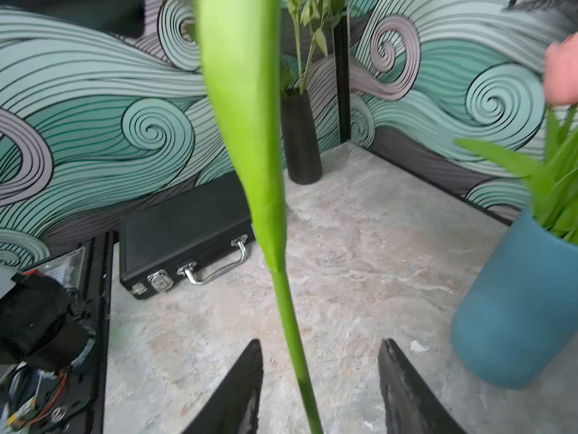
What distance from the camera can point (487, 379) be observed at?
0.278 metres

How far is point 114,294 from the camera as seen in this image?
0.517 metres

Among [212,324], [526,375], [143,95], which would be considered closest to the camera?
[526,375]

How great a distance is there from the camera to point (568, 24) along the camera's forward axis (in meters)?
0.301

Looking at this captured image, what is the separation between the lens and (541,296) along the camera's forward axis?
18.8 centimetres

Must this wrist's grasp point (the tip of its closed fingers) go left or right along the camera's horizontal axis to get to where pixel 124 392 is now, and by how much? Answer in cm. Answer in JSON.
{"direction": "left", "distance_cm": 24.4}

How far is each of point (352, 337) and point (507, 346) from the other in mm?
189

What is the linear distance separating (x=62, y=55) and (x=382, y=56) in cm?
67.3

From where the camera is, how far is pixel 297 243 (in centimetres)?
52.3

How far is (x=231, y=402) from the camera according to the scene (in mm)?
67

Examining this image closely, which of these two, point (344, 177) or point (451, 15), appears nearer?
point (451, 15)

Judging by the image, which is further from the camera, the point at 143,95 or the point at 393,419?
the point at 143,95

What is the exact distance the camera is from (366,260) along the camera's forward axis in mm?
455

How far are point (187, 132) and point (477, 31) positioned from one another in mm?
647

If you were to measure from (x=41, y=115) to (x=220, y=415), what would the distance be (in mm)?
677

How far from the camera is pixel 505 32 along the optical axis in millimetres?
368

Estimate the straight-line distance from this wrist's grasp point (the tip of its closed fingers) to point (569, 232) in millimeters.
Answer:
224

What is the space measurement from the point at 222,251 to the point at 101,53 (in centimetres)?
42.3

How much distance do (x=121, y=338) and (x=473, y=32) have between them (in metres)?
0.800

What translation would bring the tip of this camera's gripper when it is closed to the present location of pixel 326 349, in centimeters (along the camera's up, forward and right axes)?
(-13.2, 26.1, 4.6)

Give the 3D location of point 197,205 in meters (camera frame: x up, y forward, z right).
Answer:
(0.024, 0.569, -0.200)

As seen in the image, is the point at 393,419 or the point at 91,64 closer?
the point at 393,419

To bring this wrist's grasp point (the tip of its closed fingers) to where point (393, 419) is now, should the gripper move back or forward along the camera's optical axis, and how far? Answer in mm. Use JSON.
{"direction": "back", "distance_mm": 17}

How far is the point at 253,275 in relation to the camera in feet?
1.587

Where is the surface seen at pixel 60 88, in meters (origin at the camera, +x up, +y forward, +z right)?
(0.227, 0.509, -0.427)

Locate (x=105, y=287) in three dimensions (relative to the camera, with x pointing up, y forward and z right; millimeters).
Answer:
(-132, 536, -365)

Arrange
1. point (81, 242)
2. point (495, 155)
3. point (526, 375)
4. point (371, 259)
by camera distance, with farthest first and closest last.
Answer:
point (81, 242)
point (371, 259)
point (526, 375)
point (495, 155)
